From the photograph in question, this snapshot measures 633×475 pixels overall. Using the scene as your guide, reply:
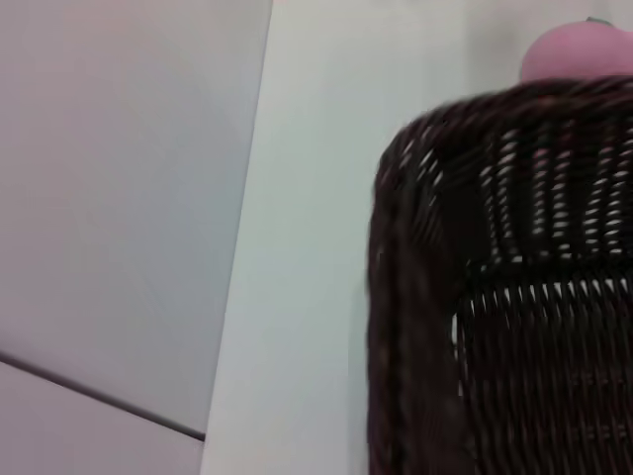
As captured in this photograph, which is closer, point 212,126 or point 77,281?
point 77,281

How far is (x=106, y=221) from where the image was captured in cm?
30.5

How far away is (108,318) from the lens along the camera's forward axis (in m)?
0.30

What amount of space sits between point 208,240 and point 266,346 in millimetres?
79

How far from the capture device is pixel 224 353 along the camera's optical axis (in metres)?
0.39

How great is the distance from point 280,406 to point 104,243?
0.15 meters

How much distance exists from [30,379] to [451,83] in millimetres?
352

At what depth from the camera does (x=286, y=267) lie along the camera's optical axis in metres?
0.42

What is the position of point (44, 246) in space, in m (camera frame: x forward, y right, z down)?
(0.266, -0.116, 0.003)

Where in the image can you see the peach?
(579, 50)

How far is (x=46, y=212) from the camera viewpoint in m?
0.27

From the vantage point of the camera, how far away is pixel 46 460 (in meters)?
0.26

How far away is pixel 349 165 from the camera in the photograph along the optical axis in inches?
17.59

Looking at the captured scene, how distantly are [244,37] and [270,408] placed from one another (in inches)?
11.64

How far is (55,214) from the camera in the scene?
0.27 metres

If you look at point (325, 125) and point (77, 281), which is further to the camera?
point (325, 125)

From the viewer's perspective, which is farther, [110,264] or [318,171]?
[318,171]

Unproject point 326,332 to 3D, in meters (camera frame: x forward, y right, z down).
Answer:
(0.388, 0.011, 0.059)
